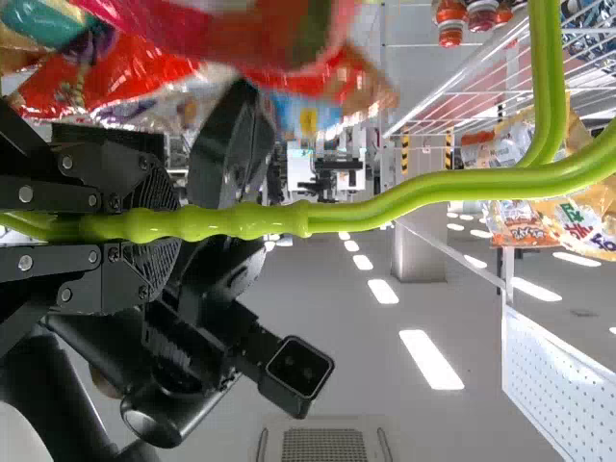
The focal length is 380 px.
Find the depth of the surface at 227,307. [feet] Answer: About 1.0 feet
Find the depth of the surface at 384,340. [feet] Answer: About 11.0 feet
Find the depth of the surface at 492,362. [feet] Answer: About 9.7 feet
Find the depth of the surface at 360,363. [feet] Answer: About 9.9 feet
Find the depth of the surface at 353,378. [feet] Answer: About 9.3 feet
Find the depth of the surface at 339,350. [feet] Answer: About 10.5 feet
